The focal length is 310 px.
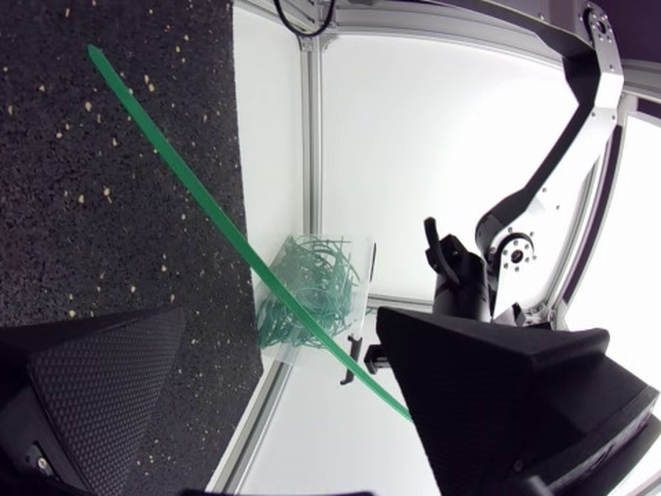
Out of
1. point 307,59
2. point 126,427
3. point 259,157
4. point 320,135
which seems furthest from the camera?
point 320,135

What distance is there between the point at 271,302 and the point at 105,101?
0.383 metres

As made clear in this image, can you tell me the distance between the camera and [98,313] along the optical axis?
160 mm

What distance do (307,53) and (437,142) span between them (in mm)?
350

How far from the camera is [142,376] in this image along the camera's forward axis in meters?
0.067

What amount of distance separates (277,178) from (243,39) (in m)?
0.257

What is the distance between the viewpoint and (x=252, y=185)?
0.426m

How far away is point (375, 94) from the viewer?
0.634 m

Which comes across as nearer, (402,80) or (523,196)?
(523,196)

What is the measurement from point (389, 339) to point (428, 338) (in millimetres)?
24

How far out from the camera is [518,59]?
0.522 metres

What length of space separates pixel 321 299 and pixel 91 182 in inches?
14.31

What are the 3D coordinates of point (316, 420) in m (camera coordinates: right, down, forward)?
(-0.019, 0.369, 0.597)

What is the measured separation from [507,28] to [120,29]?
0.688m

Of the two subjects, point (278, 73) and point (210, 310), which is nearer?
point (210, 310)

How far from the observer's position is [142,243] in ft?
0.661

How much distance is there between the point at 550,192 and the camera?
0.816ft

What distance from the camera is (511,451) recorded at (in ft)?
0.136

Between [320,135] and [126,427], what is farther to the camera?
[320,135]

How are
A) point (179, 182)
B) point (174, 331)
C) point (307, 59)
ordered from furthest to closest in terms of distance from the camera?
1. point (307, 59)
2. point (179, 182)
3. point (174, 331)

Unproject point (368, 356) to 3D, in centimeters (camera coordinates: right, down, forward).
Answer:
(3.5, 9.5, 26.6)

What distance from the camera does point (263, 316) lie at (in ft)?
1.604

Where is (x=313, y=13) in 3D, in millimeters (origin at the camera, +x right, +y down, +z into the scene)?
(-16, -448, 478)
